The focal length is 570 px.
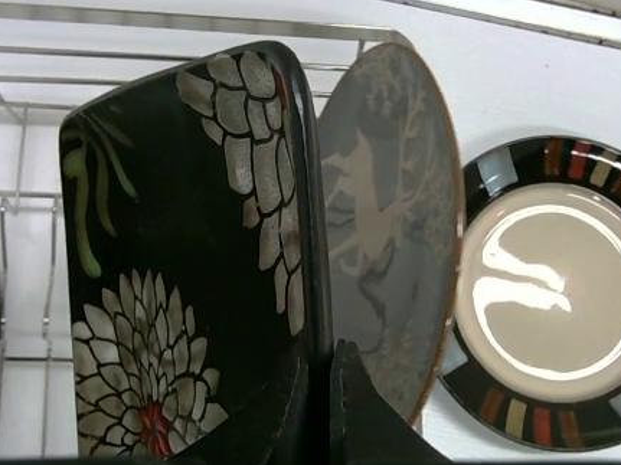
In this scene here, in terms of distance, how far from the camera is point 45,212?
40.9cm

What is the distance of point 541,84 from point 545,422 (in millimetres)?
258

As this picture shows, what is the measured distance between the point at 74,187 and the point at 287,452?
19.0 centimetres

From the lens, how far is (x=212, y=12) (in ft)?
1.477

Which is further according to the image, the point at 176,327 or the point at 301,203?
the point at 176,327

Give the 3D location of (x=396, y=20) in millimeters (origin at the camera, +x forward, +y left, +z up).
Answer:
(454, -68, 164)

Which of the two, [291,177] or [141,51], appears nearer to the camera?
[291,177]

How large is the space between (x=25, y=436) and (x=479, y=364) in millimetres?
310

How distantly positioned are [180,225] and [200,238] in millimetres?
12

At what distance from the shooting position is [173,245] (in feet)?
0.644

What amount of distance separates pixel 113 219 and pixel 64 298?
8.15 inches

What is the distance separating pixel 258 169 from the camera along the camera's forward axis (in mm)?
162

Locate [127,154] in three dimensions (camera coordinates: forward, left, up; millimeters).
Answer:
(209, 65, 27)

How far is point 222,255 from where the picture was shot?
0.583 ft

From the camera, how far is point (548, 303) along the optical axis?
0.400 metres

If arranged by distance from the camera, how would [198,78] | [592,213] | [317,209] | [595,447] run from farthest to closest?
[592,213], [595,447], [198,78], [317,209]

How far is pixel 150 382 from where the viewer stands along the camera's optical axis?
0.686ft

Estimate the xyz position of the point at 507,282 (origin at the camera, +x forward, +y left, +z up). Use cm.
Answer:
(40.2, -14.2, -3.6)

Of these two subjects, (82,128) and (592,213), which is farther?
(592,213)

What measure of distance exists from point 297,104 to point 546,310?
31.7 cm

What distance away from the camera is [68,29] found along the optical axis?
1.446 ft

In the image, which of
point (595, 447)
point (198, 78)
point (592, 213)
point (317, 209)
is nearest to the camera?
point (317, 209)

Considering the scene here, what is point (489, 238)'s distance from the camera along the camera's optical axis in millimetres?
407
